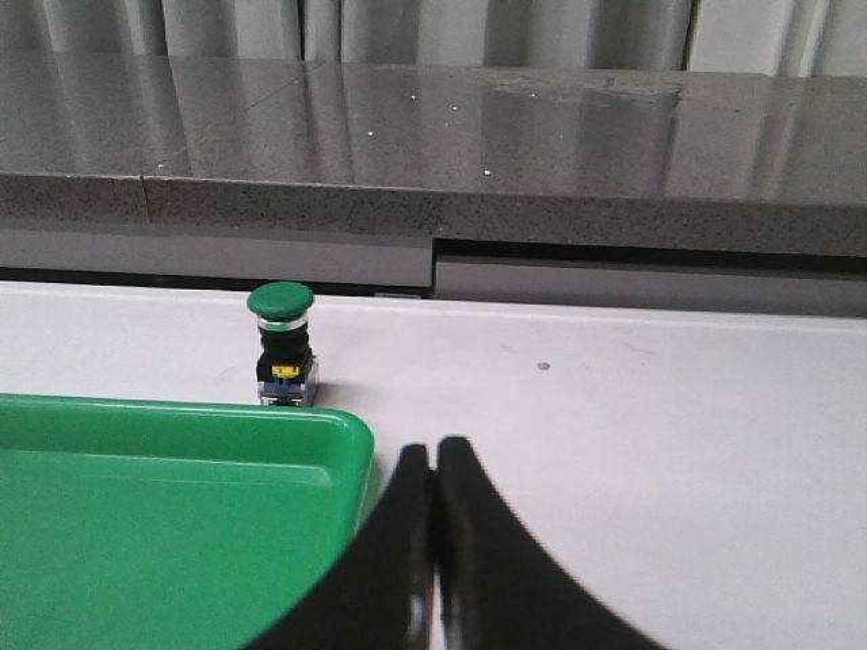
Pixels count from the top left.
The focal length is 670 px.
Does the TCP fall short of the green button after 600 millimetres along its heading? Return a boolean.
False

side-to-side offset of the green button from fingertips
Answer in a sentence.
Relative to the jaws, the side-to-side position of the green button is 91 millimetres left.

